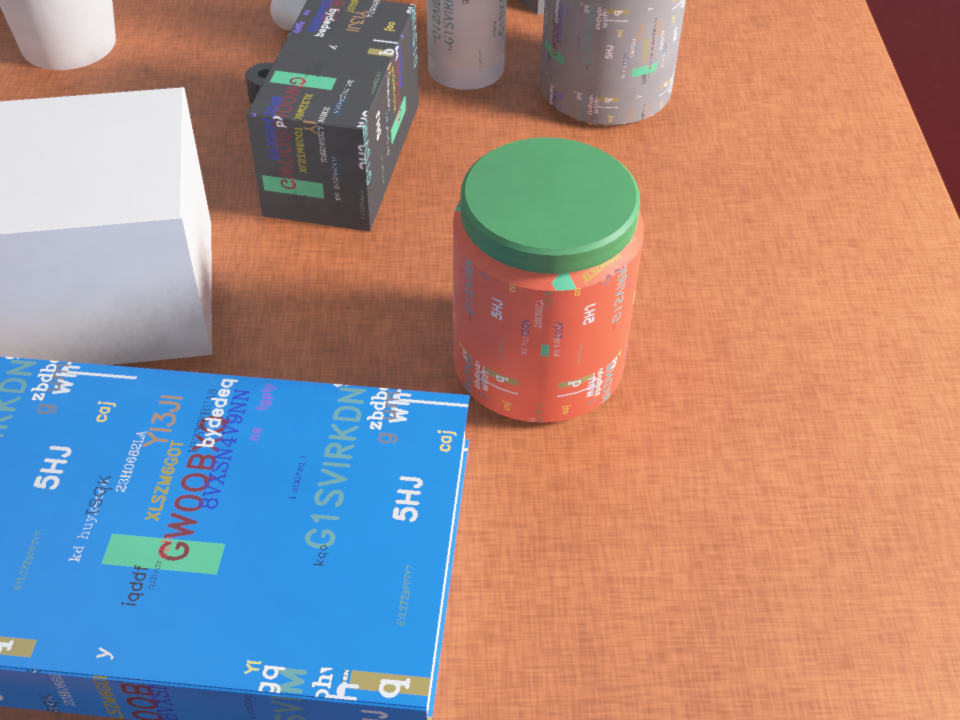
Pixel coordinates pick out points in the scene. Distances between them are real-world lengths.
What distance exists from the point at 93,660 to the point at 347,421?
0.15m

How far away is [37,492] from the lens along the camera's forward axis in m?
0.55

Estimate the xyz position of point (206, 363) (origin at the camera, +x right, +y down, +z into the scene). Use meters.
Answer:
(-0.143, 0.002, 0.648)

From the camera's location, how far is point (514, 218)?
0.55m

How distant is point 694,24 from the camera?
34.10 inches

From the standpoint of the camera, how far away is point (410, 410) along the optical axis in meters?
0.58

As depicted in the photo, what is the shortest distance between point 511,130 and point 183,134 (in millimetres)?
235

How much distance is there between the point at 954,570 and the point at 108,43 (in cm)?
61.7

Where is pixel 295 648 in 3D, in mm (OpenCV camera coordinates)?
(-74, 116, 499)

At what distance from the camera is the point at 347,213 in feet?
2.33

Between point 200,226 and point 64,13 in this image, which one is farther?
point 64,13

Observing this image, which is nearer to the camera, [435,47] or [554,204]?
[554,204]

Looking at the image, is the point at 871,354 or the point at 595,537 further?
the point at 871,354

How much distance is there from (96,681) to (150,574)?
4.9 centimetres

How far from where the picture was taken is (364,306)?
2.222 feet

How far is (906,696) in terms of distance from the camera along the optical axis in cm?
52.6

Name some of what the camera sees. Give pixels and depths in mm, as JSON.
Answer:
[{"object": "box", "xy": [335, 112], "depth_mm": 671}]

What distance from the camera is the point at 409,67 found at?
0.75m
